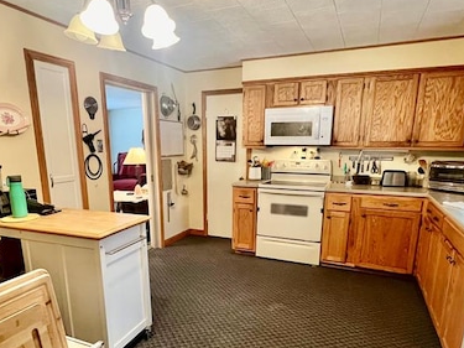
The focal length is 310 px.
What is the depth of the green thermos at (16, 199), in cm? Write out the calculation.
Edges: (15, 175), (20, 218)
Physical span across the line of sight ≈ 29.1 cm
Apparent span = √((20 - 15)² + (218 - 175)²) = 43 px
Distance = focal length × physical span / apparent span = 310 × 29.1 / 43 = 209.8 cm
